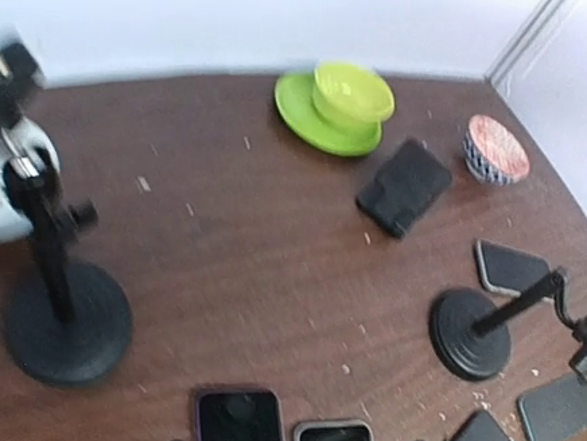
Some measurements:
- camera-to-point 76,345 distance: 0.323 meters
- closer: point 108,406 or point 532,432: point 108,406
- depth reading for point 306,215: 0.500 meters
